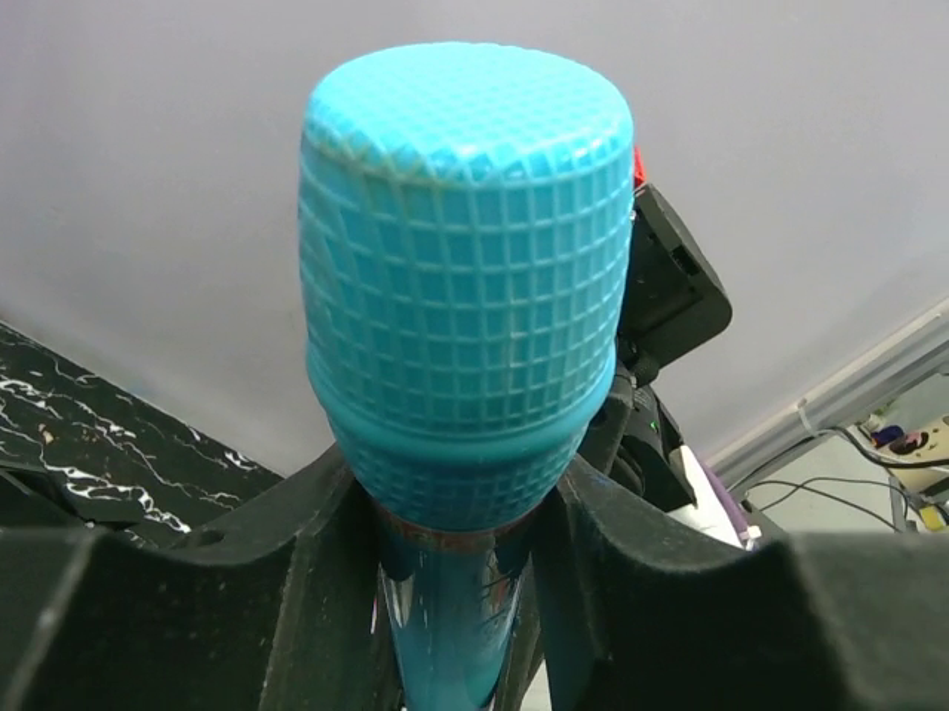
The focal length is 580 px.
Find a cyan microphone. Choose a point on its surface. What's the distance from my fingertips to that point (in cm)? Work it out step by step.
Where the fingertips would meet: pixel (456, 431), depth ≈ 14.9 cm
Cyan microphone: pixel (466, 169), depth ≈ 5.6 cm
Ahead = object depth − fingertip depth = 5.6 − 14.9 = -9.3 cm
Right of the fingertips ≈ 0.2 cm
Down from the fingertips ≈ -3.7 cm
Straight-line distance = √(ahead² + right² + down²) = √((-9.3)² + 0.2² + (-3.7)²) = 10.0 cm
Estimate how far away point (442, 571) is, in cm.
10.6
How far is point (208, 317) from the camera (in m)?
0.612
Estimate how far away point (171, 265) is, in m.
0.578
